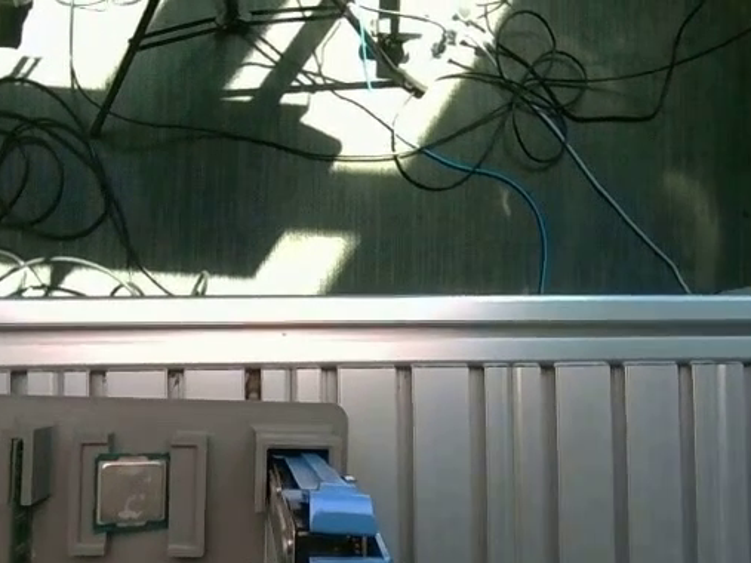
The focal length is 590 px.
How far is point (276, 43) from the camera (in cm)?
116.7
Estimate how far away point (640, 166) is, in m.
1.199
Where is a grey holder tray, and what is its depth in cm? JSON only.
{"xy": [5, 422], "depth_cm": 28.9}
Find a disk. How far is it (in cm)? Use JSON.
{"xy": [322, 513], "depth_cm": 15.7}
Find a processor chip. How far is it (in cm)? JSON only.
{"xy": [129, 491], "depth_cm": 28.4}
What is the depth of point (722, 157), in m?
1.207
